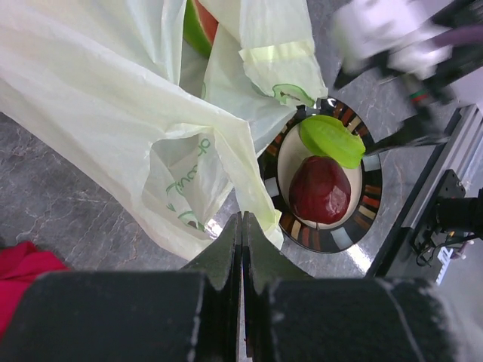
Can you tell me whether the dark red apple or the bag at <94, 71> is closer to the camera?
The bag.
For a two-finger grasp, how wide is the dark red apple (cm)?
7.2 cm.
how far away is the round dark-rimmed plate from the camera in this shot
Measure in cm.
39.5 cm.
